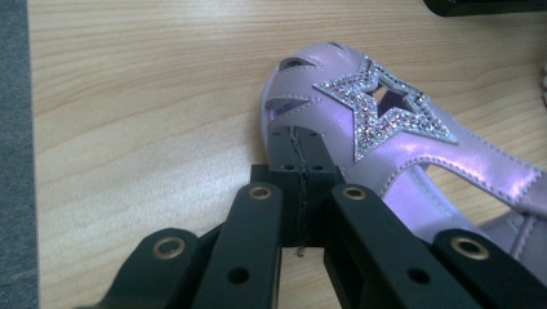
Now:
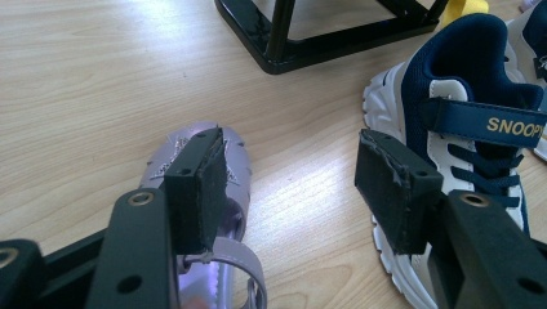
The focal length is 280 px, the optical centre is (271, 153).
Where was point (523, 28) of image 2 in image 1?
out of view
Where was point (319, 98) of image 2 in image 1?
[491, 58]
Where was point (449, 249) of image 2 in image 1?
on the gripper
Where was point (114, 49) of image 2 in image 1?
out of view
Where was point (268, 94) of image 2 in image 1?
[436, 39]
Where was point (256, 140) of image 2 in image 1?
[427, 93]
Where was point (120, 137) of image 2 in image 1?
[270, 47]
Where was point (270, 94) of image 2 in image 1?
[437, 39]
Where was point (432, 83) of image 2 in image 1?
out of view
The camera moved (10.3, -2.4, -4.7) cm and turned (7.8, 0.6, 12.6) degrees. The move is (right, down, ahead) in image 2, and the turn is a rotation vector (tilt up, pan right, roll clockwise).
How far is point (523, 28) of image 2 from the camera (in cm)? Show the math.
In image 1: out of view, so can't triangulate
Depth by eye ≈ 29.9 cm
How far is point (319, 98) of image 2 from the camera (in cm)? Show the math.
In image 1: (491, 58)
Lens distortion: small
With the camera's turn undone = (491, 58) rotated by (-7.8, -0.6, -12.6) degrees = (456, 57)
Disparity in x = 456 − 319 = 137 px
Pixels from centre = 456 − 271 = 185 px
Depth = (focal length × move right − pixels from centre × move ahead) / disparity = (280 × 10.3 − 185 × (-4.7)) / 137 = (2884 − (-869.5)) / 137 = 3753.5 / 137 = 27.4 cm
